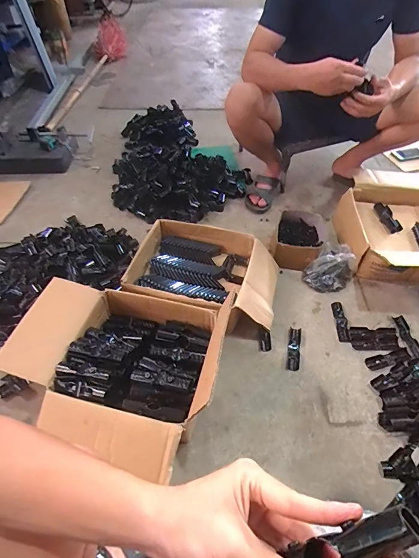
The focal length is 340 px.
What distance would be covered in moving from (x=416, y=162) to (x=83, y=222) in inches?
57.85

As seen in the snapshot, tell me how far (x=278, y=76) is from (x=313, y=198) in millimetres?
512

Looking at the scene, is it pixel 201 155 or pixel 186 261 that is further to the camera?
pixel 201 155

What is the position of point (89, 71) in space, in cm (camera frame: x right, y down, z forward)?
(-77.4, -133.7, 219.5)

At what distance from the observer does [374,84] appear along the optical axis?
0.95 metres

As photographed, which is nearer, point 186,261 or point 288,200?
point 186,261

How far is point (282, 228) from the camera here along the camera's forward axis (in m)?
1.19

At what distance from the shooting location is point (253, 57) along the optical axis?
3.373ft

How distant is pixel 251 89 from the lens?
1.04 m

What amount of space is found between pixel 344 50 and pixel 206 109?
0.97m

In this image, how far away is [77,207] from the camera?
4.213 feet

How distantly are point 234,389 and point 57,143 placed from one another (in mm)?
1295

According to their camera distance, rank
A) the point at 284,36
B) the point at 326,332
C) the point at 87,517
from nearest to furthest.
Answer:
1. the point at 87,517
2. the point at 326,332
3. the point at 284,36

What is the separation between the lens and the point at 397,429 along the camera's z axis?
2.572 feet

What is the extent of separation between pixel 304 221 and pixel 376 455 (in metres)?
0.75

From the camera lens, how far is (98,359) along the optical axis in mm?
757

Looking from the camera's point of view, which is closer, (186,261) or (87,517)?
(87,517)

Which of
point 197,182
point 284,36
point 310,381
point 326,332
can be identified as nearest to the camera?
point 310,381

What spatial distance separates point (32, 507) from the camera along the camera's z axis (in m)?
0.28

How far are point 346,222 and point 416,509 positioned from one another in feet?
2.72

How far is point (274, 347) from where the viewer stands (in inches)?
36.72

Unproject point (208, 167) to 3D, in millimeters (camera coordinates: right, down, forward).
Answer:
(-4, -462, 1418)

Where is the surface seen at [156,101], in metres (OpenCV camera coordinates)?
(-0.321, -1.077, 2.066)
